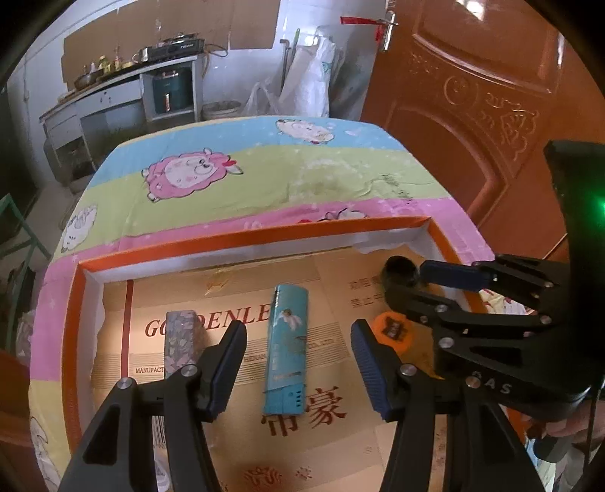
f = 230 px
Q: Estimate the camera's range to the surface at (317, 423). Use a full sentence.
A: The surface at (317, 423) has a depth from the camera of 108 mm.
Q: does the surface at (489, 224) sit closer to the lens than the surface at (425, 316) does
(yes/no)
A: no
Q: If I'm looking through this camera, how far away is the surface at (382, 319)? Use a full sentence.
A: The surface at (382, 319) has a depth from the camera of 138 mm.
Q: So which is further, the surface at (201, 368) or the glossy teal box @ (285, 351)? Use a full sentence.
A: Comparing the glossy teal box @ (285, 351) and the surface at (201, 368), the more distant object is the glossy teal box @ (285, 351).
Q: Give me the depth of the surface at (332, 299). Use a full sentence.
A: The distance between the camera and the surface at (332, 299) comes out to 157 mm.
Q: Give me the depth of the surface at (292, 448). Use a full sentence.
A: In camera coordinates, the surface at (292, 448) has a depth of 99 mm.
